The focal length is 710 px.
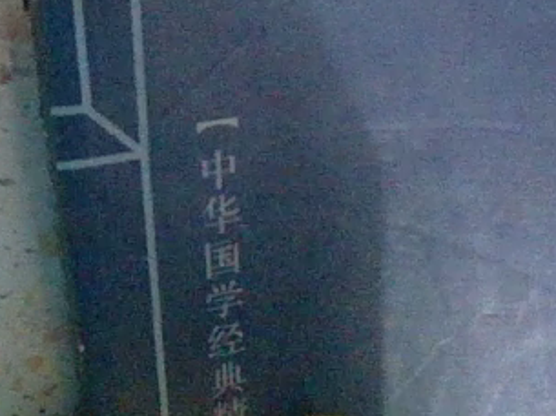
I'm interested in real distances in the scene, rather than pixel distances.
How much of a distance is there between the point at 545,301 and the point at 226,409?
0.172 ft

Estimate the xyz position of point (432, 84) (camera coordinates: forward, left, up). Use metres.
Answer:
(0.093, -0.019, 0.016)

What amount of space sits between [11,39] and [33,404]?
43 millimetres

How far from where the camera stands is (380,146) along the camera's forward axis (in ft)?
0.301

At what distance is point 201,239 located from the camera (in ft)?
0.270

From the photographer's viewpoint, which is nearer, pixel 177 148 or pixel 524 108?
pixel 177 148

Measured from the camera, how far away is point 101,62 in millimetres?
70

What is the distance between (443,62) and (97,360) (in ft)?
0.184

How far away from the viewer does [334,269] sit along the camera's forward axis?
94 millimetres

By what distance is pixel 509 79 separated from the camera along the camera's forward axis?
100 millimetres

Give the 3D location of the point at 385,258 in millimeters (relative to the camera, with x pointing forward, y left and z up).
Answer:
(98, -14, -7)

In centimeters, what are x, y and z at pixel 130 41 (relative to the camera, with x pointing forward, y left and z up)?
(7.1, 1.5, 1.7)

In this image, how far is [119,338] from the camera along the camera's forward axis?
8.1cm

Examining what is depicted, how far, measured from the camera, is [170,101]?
75mm

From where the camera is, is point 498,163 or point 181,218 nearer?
point 181,218

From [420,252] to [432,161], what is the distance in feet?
0.041

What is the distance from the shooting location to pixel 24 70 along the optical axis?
71 millimetres

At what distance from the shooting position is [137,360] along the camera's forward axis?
83 mm

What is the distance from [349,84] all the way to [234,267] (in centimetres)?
2.6
